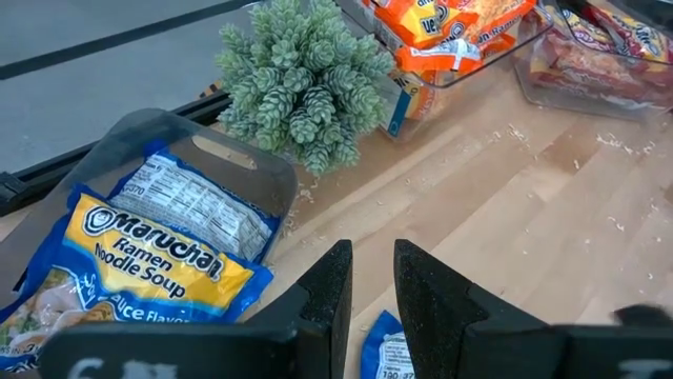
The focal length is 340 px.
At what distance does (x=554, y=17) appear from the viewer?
17.68 inches

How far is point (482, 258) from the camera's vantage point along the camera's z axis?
346 millimetres

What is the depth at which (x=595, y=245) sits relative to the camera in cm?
38.1

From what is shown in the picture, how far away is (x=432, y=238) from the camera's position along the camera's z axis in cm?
34.6

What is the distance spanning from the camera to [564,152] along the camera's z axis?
1.464ft

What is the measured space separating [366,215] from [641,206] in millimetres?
363

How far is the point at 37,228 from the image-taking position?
0.214 metres

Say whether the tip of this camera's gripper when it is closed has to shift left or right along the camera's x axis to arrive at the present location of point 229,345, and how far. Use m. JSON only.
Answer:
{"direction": "left", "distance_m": 0.022}

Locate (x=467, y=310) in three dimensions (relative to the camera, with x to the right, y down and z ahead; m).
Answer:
(0.024, 0.022, 0.063)

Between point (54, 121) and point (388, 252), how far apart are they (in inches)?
58.68

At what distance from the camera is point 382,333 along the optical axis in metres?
0.292

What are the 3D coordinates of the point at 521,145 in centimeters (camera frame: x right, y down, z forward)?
(23.3, -6.1, 43.6)

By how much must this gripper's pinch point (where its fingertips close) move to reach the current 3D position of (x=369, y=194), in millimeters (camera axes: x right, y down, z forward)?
(21, -18, 249)

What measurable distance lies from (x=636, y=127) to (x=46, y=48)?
1974mm

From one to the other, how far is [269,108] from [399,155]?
0.185m

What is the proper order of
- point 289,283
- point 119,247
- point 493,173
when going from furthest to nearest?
point 493,173, point 289,283, point 119,247

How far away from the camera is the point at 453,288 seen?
0.072 m

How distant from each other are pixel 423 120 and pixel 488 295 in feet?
1.080

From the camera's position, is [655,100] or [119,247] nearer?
[119,247]

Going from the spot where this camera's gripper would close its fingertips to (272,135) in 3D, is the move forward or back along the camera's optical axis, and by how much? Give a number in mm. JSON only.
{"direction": "forward", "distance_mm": 150}

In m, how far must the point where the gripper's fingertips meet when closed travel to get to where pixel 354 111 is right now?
0.174

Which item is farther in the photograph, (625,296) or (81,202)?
(625,296)

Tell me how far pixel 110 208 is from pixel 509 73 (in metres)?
0.531

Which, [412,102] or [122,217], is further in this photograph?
[412,102]

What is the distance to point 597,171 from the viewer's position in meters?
0.442

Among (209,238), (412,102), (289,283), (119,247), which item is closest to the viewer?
(119,247)

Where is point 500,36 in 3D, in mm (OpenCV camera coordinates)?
(201, -196, 423)
